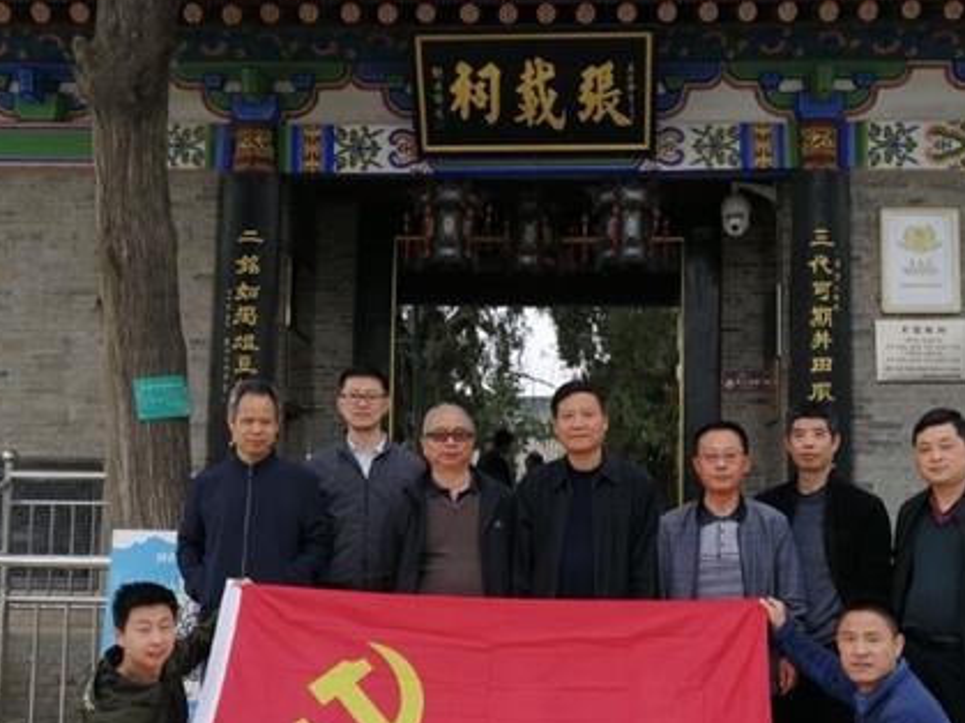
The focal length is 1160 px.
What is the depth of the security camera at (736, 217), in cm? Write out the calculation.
Edges: (736, 190), (736, 238)
Physical span ≈ 35.2 cm
Apparent span = 238 - 190 = 48 px
Distance from the camera = focal length · physical span / apparent span = 1160 · 35.2 / 48 = 850.7 cm
